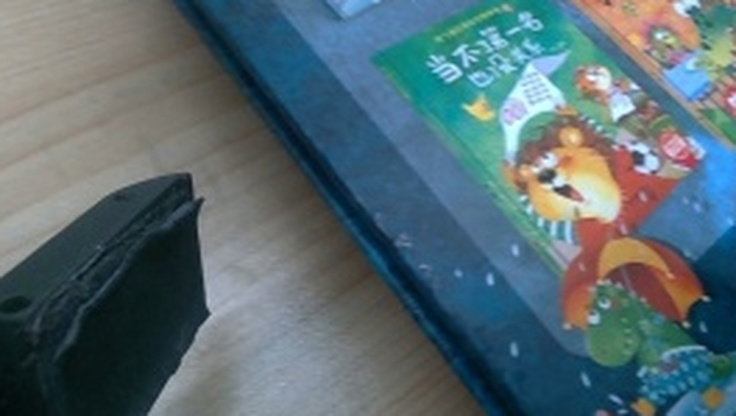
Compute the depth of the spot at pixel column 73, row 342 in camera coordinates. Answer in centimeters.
6.4 cm
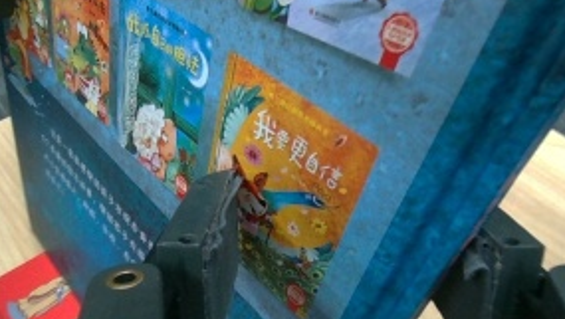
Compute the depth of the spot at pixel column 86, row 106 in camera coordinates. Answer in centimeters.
16.8 cm
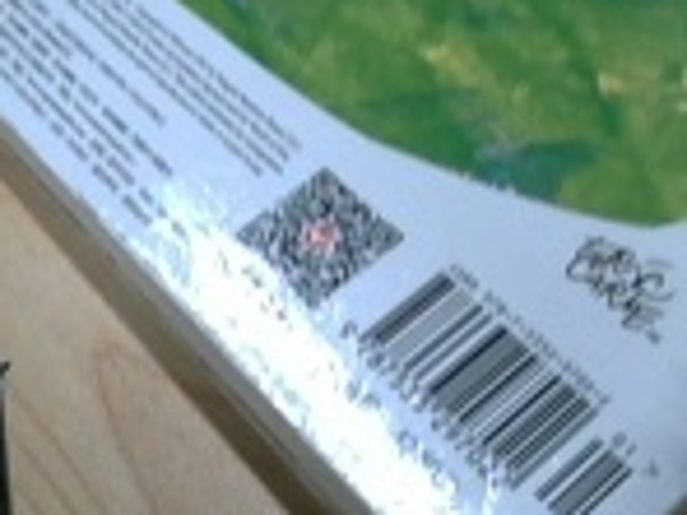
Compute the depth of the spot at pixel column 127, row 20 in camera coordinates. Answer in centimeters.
14.1 cm
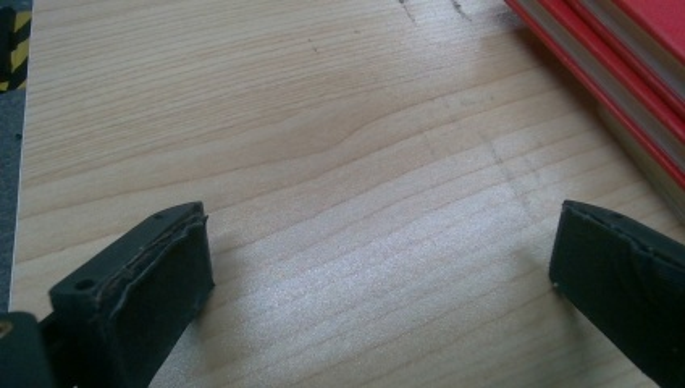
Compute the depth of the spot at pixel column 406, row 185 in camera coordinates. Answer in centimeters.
10.9 cm
